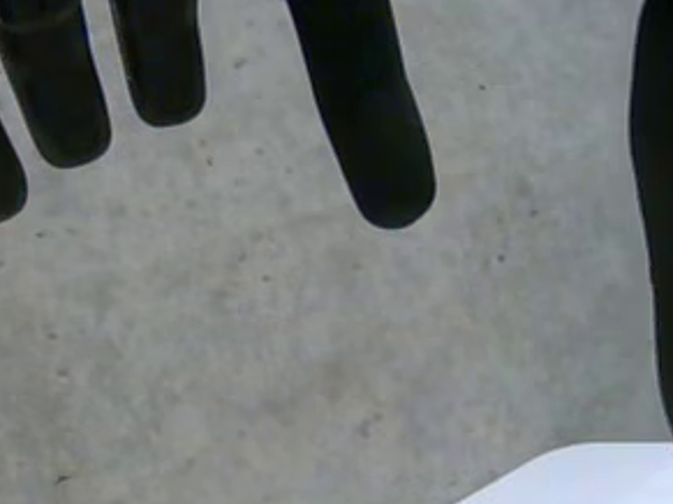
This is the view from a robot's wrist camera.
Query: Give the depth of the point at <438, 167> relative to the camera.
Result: About 93.0 cm.
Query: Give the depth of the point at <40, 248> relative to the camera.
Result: About 67.4 cm.
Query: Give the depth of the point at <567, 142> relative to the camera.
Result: About 105.4 cm.
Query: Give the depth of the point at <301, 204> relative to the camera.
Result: About 82.2 cm.
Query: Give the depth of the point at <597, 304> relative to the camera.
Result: About 104.4 cm.
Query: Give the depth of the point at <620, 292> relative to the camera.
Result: About 107.1 cm.
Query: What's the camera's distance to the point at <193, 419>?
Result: About 72.0 cm.
